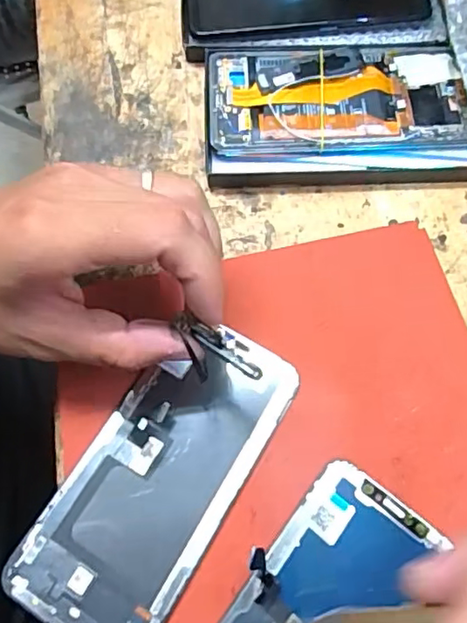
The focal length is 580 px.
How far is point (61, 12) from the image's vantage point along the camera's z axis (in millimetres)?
384

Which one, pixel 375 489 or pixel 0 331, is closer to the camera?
pixel 0 331

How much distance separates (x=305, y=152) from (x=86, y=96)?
0.15m

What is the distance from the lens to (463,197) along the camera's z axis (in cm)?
32.5

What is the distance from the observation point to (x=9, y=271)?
21.1 cm

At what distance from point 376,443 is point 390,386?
0.091 feet

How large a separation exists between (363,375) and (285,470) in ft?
0.19

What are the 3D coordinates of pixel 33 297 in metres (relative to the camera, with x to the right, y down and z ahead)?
(-0.075, -0.006, 0.225)

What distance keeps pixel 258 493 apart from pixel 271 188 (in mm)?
163

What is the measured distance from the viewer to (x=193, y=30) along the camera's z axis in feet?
1.18

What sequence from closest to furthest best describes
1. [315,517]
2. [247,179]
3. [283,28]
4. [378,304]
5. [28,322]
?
[28,322] < [315,517] < [378,304] < [247,179] < [283,28]

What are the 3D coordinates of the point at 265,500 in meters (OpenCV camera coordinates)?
(0.015, 0.083, 0.270)

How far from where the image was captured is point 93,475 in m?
0.27

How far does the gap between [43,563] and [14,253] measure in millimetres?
134

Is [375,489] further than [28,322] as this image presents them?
Yes

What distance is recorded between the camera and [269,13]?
0.36 m

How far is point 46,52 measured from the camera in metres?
0.37

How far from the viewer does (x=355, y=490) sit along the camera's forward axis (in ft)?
0.88

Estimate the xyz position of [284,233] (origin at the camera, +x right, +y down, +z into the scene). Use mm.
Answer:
(29, -44, 323)

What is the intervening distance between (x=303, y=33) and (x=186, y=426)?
255mm

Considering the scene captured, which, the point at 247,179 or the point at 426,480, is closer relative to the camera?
the point at 426,480

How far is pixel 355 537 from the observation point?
0.26 meters

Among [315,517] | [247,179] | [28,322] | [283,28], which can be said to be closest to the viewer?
[28,322]
